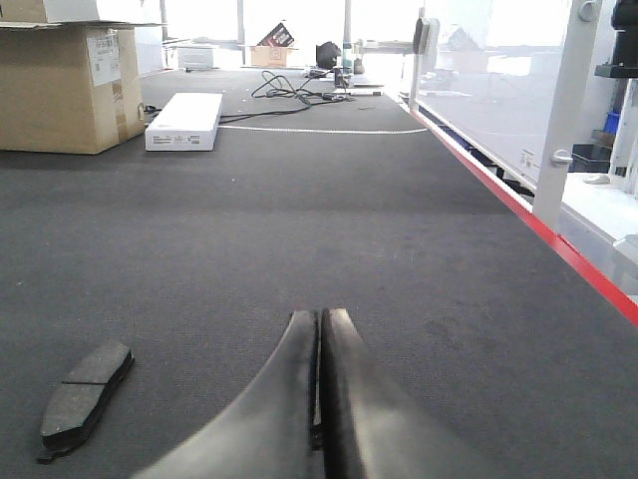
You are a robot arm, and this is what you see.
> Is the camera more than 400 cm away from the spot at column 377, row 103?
Nope.
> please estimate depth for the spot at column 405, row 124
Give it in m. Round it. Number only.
1.45
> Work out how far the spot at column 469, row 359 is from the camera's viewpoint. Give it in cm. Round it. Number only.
42
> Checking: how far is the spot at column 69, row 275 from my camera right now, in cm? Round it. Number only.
54
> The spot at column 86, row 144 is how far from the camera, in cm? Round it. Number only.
101
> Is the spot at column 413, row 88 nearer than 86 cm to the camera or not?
Nope.
